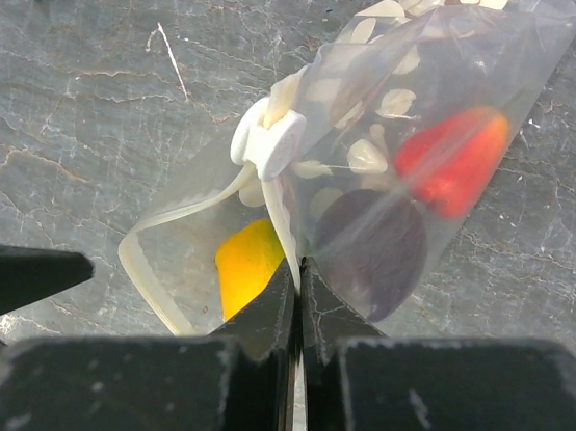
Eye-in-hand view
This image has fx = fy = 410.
1. More than 2 cm between the camera and the spot at pixel <177, 402>?
Yes
2. Quick one: the spot at pixel <260, 335> or the spot at pixel <116, 249>, which is farther out from the camera?
spot at pixel <116, 249>
3. Tell me which of the spot at pixel <478, 190> and the spot at pixel <85, 242> is more distant from the lens.
spot at pixel <85, 242>
4. I want to know how far the spot at pixel <101, 6> is from the camera. Give it in cm.
34.5
5. What's the spatial distance between the spot at pixel <177, 402> and the spot at pixel <478, 190> (cm)?
32.0
6. I need to know if the spot at pixel <454, 399> is closer than 4.5 cm to the camera.
Yes
